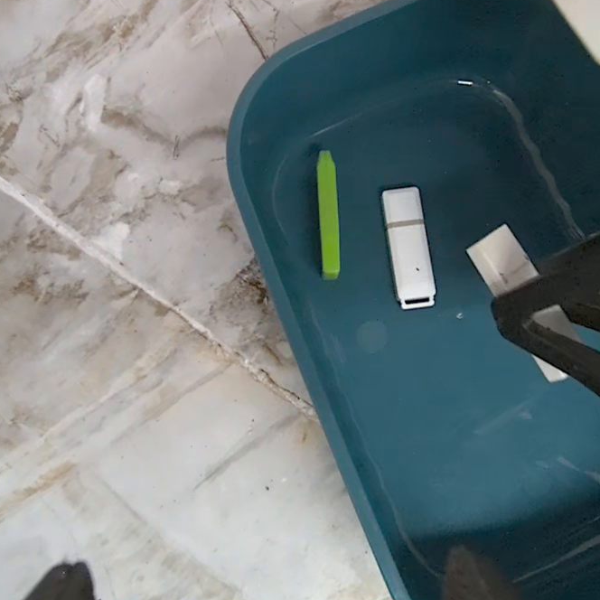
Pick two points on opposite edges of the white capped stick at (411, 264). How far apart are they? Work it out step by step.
Physical size ≈ 5.5 cm
Edge pixels: (399, 189), (418, 308)
Size in pixels = √((418 - 399)² + (308 - 189)²) = 121 px
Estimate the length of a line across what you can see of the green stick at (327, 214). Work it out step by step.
Physical size ≈ 5.9 cm
Edge pixels: (324, 150), (332, 280)
Size in pixels = √((332 - 324)² + (280 - 150)²) = 130 px
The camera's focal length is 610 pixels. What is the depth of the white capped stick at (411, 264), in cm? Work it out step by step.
Distance = focal length × physical size / size in pixels = 610 × 5.5 / 121 = 27.7 cm
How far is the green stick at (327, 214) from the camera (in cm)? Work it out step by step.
Distance = focal length × physical size / size in pixels = 610 × 5.9 / 130 = 27.7 cm
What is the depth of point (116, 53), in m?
0.33
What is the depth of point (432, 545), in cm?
26.8
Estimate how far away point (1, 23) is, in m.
0.33
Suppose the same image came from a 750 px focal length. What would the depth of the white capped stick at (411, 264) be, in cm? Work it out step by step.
Distance = focal length × physical size / size in pixels = 750 × 5.5 / 121 = 34.1 cm
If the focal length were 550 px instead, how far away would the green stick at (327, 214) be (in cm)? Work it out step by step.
Distance = focal length × physical size / size in pixels = 550 × 5.9 / 130 = 25.0 cm
